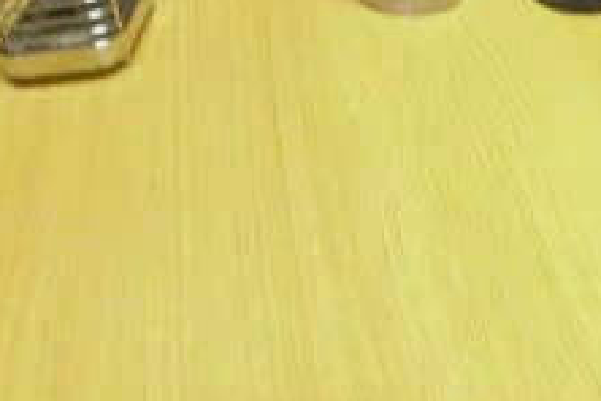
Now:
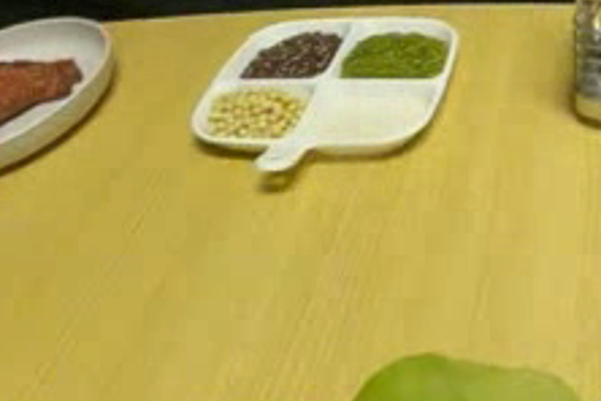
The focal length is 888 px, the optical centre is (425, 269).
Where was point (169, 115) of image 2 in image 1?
out of view
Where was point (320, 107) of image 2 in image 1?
out of view
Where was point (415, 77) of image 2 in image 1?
out of view
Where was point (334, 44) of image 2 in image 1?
out of view
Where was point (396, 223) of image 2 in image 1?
out of view
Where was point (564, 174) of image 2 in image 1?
out of view
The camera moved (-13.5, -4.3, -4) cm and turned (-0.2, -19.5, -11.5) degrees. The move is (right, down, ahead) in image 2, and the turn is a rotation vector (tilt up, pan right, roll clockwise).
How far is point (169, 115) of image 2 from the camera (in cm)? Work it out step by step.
In image 1: out of view, so can't triangulate
Depth by eye ≈ 58.3 cm
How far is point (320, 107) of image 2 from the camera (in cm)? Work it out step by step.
In image 1: out of view, so can't triangulate
Depth by eye ≈ 53.6 cm
